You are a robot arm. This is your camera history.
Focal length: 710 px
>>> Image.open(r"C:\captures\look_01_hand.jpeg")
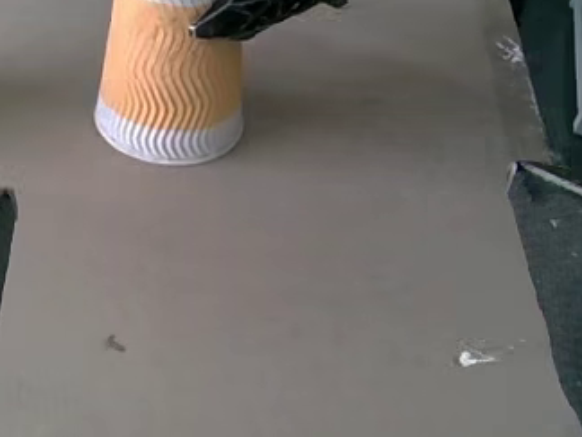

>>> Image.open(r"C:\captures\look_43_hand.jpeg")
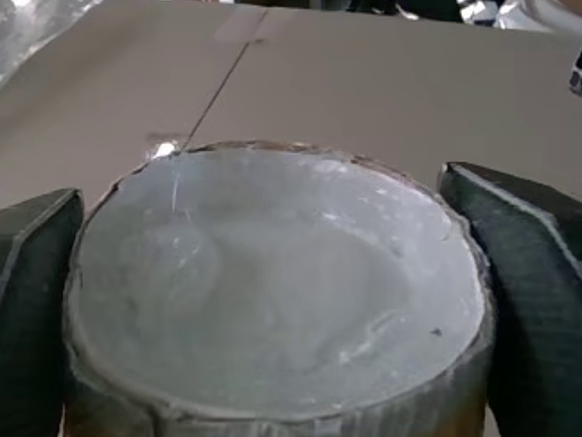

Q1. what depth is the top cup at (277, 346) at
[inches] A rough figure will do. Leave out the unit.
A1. 3

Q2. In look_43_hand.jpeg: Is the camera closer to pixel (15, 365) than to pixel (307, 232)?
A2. Yes.

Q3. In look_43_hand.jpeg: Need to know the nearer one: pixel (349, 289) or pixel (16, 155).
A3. pixel (349, 289)

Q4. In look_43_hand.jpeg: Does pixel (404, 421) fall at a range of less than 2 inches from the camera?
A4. No.

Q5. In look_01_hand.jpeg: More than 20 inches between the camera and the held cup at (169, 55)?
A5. No.

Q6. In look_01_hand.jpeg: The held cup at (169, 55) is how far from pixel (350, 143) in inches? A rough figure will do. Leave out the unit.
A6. 4

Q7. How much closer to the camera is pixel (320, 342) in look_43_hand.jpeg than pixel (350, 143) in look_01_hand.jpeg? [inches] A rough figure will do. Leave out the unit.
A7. 11

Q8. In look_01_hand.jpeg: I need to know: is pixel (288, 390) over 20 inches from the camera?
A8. No.

